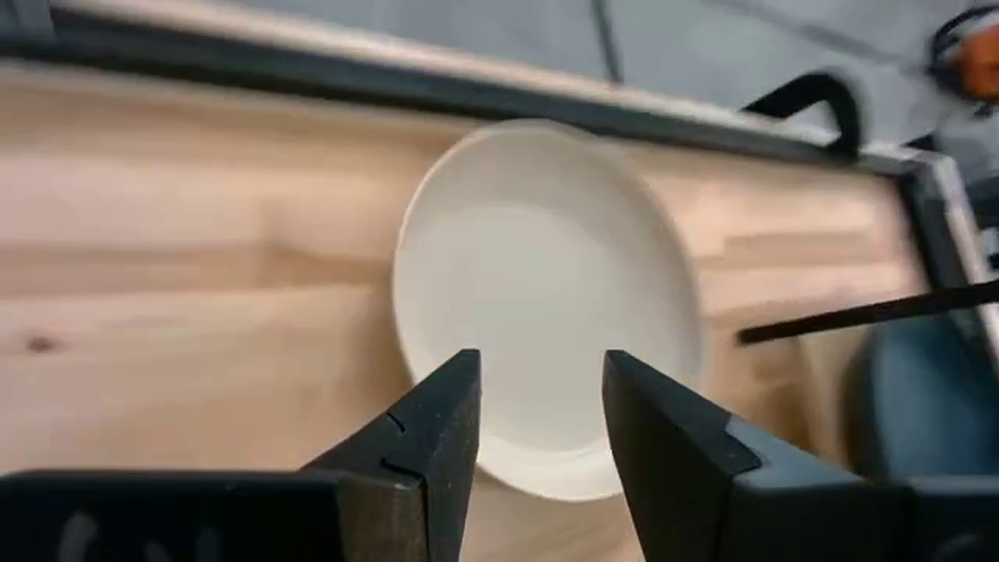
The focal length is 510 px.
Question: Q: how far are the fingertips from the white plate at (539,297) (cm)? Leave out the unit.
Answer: 18.5

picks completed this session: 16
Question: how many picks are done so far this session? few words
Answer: 16 picks

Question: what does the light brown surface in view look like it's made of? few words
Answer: Light-coloured wood

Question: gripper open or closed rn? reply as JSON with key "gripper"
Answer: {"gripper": "open"}

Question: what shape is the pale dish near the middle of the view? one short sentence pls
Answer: It is round, looking slightly oval from this angle.

